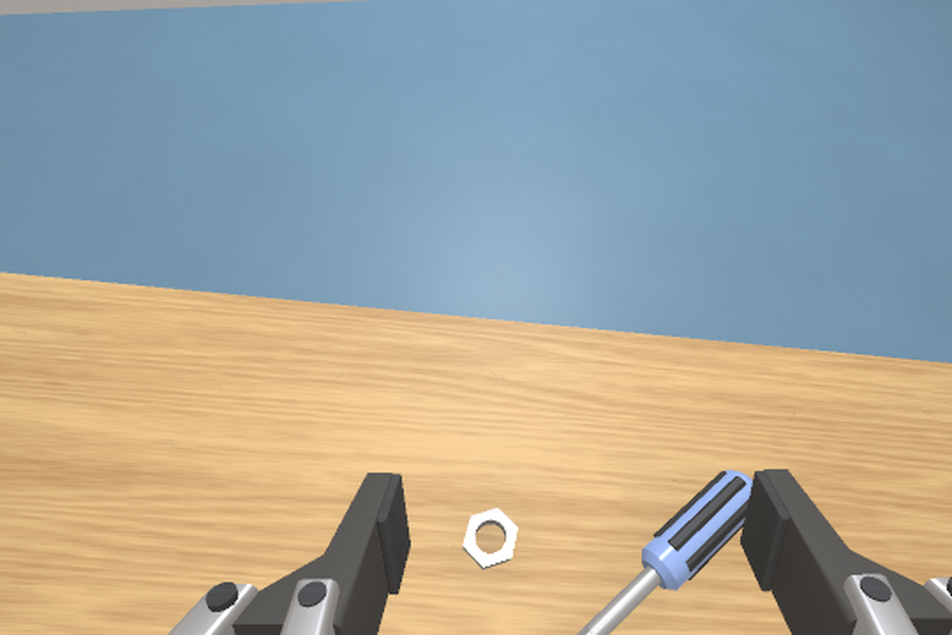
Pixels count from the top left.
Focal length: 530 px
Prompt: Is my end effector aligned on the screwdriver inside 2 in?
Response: No

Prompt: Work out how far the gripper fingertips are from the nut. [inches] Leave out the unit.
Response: 3.8

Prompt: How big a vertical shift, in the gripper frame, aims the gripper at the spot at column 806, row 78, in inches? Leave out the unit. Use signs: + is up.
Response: 3.5

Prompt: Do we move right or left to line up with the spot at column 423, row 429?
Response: left

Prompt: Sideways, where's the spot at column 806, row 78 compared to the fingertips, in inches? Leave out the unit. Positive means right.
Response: 7.9

